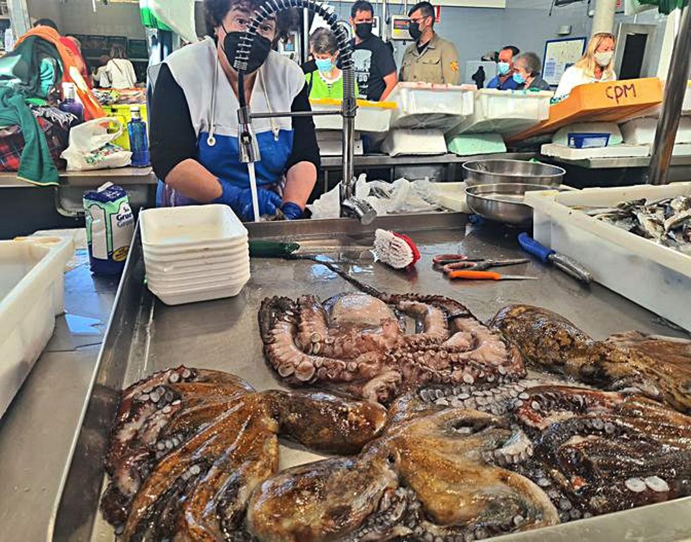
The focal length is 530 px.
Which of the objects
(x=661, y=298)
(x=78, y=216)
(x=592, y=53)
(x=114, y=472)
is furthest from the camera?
(x=592, y=53)

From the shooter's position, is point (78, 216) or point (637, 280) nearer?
point (637, 280)

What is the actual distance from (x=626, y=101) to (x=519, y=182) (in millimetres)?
2011

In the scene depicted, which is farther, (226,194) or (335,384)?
(226,194)

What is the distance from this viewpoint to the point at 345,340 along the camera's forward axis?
4.47 feet

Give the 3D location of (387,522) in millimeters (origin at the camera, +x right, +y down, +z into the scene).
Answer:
(64, 386, 808)

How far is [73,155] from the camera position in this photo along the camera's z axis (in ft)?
12.6

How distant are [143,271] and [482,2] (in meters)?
12.5

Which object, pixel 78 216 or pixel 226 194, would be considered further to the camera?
pixel 78 216

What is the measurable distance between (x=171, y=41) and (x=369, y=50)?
203 cm

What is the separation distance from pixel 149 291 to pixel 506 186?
70.3 inches

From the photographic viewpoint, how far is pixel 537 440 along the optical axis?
0.98 meters

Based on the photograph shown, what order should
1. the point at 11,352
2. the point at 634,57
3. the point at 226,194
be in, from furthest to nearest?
the point at 634,57, the point at 226,194, the point at 11,352

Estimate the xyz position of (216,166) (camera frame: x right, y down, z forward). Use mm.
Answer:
(-676, -548, 2748)

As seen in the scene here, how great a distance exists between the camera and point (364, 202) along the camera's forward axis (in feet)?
7.80

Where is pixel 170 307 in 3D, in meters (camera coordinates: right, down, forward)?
(-0.55, 0.11, 1.65)

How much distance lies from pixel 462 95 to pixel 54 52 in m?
3.29

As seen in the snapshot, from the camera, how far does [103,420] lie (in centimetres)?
102

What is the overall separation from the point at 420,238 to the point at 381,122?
1.93 meters

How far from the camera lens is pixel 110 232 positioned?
182 cm

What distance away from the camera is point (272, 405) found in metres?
1.06

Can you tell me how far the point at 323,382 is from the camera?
4.06 ft

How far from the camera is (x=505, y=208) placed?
2293mm
